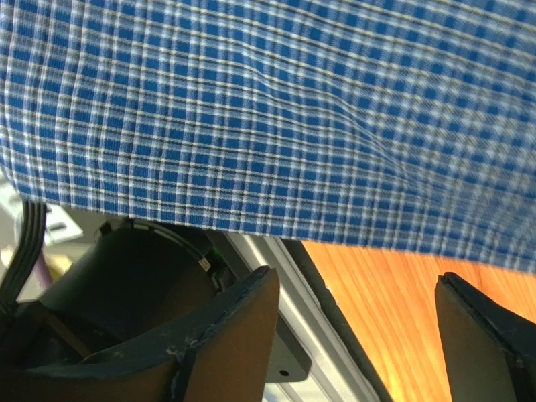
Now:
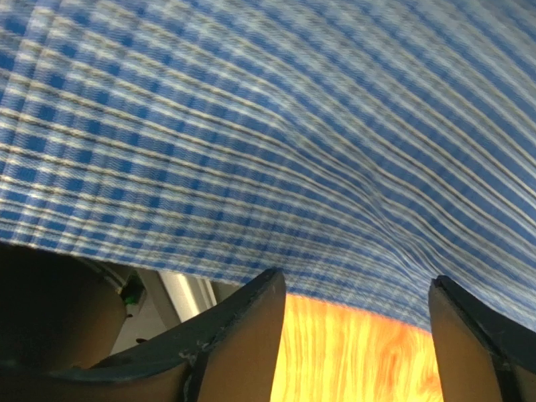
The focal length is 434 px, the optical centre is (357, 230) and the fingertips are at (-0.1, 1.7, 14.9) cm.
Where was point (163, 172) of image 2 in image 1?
[181, 132]
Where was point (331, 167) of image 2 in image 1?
[310, 100]
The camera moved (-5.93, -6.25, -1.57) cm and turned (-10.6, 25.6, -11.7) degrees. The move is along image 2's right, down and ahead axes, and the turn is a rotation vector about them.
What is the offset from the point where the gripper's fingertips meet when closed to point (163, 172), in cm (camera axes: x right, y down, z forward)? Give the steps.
Same point in image 1: (181, 132)
Lens distortion: small
Without the rotation = (181, 132) rotated by (10.6, -25.6, 11.7) degrees = (-101, -92)
Parallax in x = -101 − 163 = -264 px
Pixels from centre = -101 − 357 = -458 px
Depth = (focal length × move right − pixels from centre × move ahead) / parallax = (434 × (-5.93) − (-458) × (-1.57)) / (-264) = (-2573.62 − 719.06) / (-264) = -3292.68 / (-264) = 12.5 cm
Right of the camera = (x − centre x) × depth / focal length = (163 − 357) × 12.5 / 434 = -5.6 cm
Down from the camera = (y − centre y) × depth / focal length = (172 − 230) × 12.5 / 434 = -1.7 cm
Offset = (right, down, depth) − fingertips = (-5.6, -1.7, 12.5) − (-0.1, 1.7, 14.9) = (-5.5, -3.4, -2.4) cm
Between the fingers? no
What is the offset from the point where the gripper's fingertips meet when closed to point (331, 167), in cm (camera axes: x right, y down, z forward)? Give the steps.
Same point in image 1: (310, 100)
Lens distortion: small
Without the rotation = (310, 100) rotated by (10.6, -25.6, 11.7) degrees = (121, -56)
Parallax in y = -56 − 167 = -223 px
Pixels from centre = -56 − 230 = -286 px
Depth = (focal length × move down − pixels from centre × move ahead) / parallax = (434 × (-6.25) − (-286) × (-1.57)) / (-223) = (-2712.5 − 449.02) / (-223) = -3161.52 / (-223) = 14.2 cm
Right of the camera = (x − centre x) × depth / focal length = (331 − 357) × 14.2 / 434 = -0.9 cm
Down from the camera = (y − centre y) × depth / focal length = (167 − 230) × 14.2 / 434 = -2.1 cm
Offset = (right, down, depth) − fingertips = (-0.9, -2.1, 14.2) − (-0.1, 1.7, 14.9) = (-0.8, -3.8, -0.7) cm
Between the fingers? no
